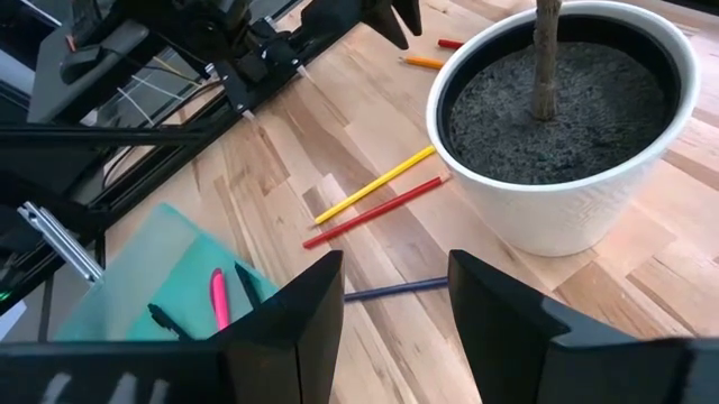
(1) Should the camera swing right or left to carry the black pen at (158, 314) away from the centre of the view?
1: left
2: right
Solution: 2
(2) Horizontally speaking, is the orange pencil at (422, 62) between the pink pen at (218, 292) and the right edge of the image?
1: no
2: yes
Solution: 2
(3) As the camera sees it, are both 'the gripper isn't right of the pink pen at (218, 292)' and 'the pink pen at (218, 292) isn't left of the gripper' true?
1: yes
2: no
Solution: 2
(4) If the black pen at (158, 314) tows the orange pencil at (422, 62) behind it, which way is the pair heading in the image, right or left?
1: right
2: left
Solution: 2
